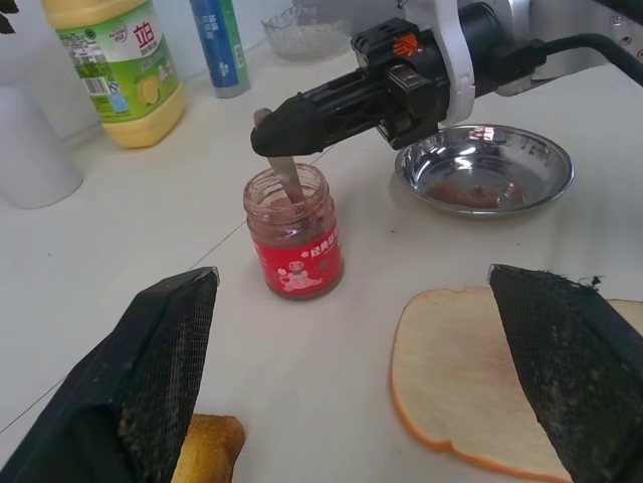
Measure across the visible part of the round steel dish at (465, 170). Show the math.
Physical size ≈ 13.6 cm
Endpoints: (396, 170), (573, 170)
Apparent size = 573 - 396 = 177 px
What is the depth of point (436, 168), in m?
0.36
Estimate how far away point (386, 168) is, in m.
0.38
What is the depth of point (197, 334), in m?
0.09
